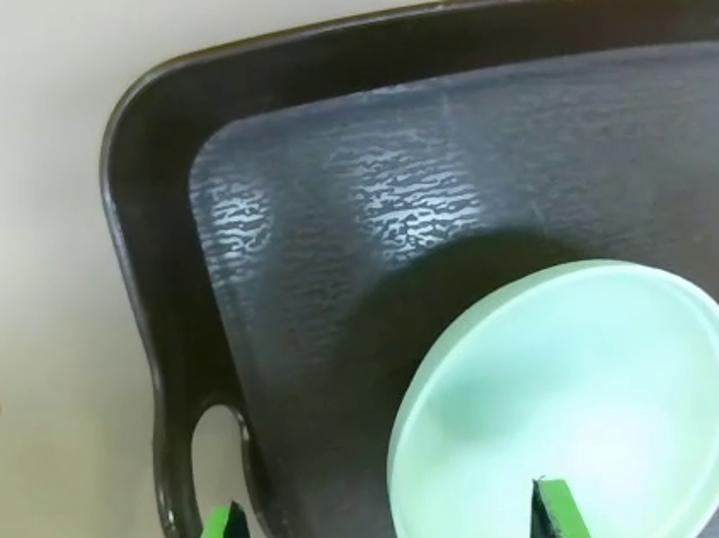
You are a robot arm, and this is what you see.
**Question:** How far away from the viewer does the spot at (21, 72) sit in cm? Answer in a sentence.
**Answer:** As far as I can tell, the spot at (21, 72) is 15.7 cm from the camera.

**Question:** How far from the bowl at (578, 438) is the spot at (21, 72) in cm? Answer in a sentence.
**Answer:** Taking depth into account, the spot at (21, 72) and the bowl at (578, 438) are 19.9 cm apart.

**Question:** camera to the bowl at (578, 438) distance pls
Use cm. Answer in a sentence.
**Answer:** The bowl at (578, 438) has a depth from the camera of 17.4 cm.

**Question:** Say how far the spot at (215, 188) is from the spot at (174, 489). Use cm. Answer in a sentence.
**Answer:** The Euclidean distance from the spot at (215, 188) to the spot at (174, 489) measures 9.9 cm.

**Question:** the depth at the spot at (215, 188) in cm? Answer in a sentence.
**Answer:** The estimated depth of the spot at (215, 188) from the camera is 17.7 cm.

**Question:** how far apart the spot at (442, 75) and the spot at (249, 97)
Use cm. Answer in a sentence.
**Answer:** Going straight from the spot at (442, 75) to the spot at (249, 97) covers 5.9 cm.

